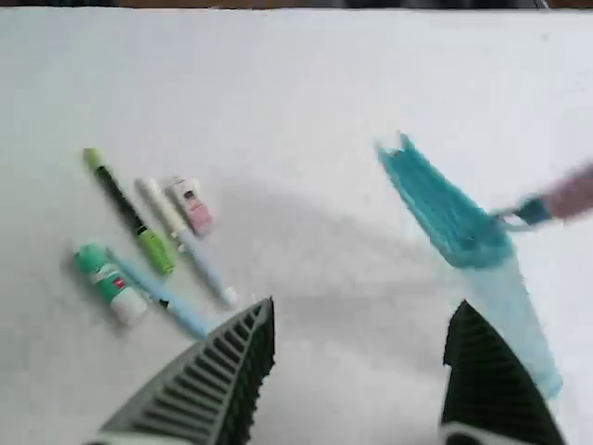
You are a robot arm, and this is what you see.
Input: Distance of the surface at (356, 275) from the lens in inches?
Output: 13.7 inches
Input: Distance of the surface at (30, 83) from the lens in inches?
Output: 13.9 inches
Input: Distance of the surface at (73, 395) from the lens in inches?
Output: 11.4 inches
